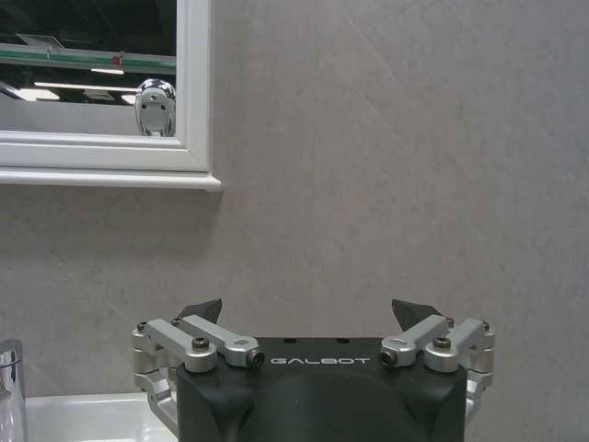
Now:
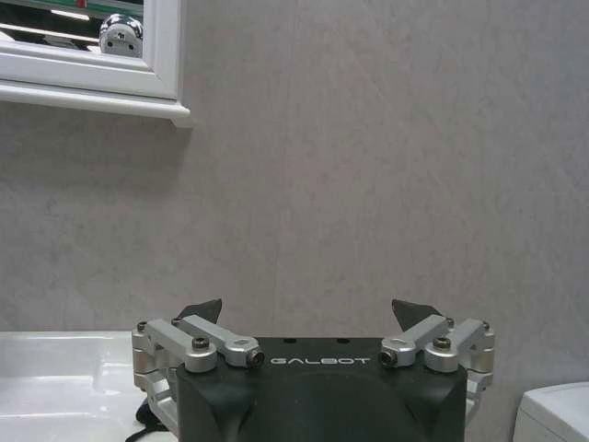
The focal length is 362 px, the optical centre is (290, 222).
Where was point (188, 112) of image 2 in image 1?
[219, 183]
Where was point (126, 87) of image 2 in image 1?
[162, 166]
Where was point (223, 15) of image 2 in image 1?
[247, 84]
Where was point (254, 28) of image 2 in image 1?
[277, 93]
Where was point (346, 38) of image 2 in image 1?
[366, 94]
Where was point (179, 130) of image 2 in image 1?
[211, 193]
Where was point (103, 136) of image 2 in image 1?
[141, 206]
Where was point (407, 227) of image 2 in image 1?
[441, 274]
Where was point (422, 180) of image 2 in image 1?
[454, 225]
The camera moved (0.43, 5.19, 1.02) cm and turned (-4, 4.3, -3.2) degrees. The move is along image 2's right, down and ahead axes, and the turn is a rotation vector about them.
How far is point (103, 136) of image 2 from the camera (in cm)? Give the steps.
Same point in image 1: (141, 206)
Lens distortion: small
With the camera's turn undone = (141, 206) rotated by (4, -4.3, 3.2) degrees = (109, 170)
Shift in y = 170 - 136 = 34 px
Pixels from centre = 170 - 222 = -52 px
Depth = (focal length * move down - pixels from centre * move ahead) / shift = (362 * 5.19 - (-52) * 1.02) / 34 = (1878.78 - (-53.04)) / 34 = 1931.82 / 34 = 56.8 cm
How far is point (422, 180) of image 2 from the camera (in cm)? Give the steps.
Same point in image 1: (454, 225)
Lens distortion: small
With the camera's turn undone = (454, 225) rotated by (4, -4.3, 3.2) degrees = (423, 208)
Shift in y = 208 - 180 = 28 px
Pixels from centre = 208 - 222 = -14 px
Depth = (focal length * move down - pixels from centre * move ahead) / shift = (362 * 5.19 - (-14) * 1.02) / 28 = (1878.78 - (-14.28)) / 28 = 1893.06 / 28 = 67.6 cm
